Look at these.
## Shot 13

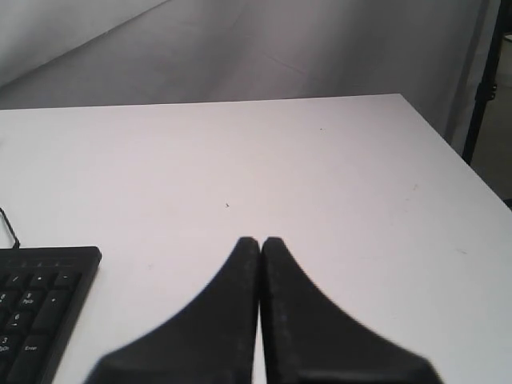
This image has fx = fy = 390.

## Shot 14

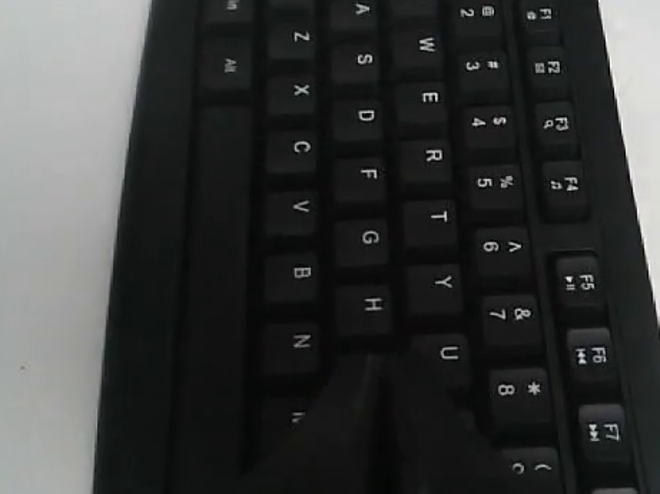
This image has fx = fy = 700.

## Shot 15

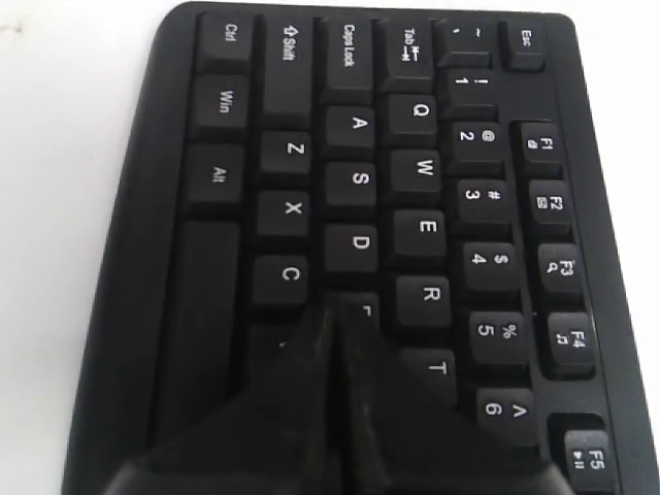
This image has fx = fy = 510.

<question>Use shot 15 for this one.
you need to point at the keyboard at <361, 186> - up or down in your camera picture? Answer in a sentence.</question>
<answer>In image space, the end effector points at the keyboard at <361, 186> after moving up.</answer>
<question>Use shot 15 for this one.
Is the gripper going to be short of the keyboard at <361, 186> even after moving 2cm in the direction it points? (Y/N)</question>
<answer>Y</answer>
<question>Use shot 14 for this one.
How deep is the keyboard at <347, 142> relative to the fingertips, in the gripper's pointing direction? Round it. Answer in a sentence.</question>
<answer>The forward offset of the keyboard at <347, 142> from the gripper's fingertips along the gripper's pointing direction is 10cm.</answer>
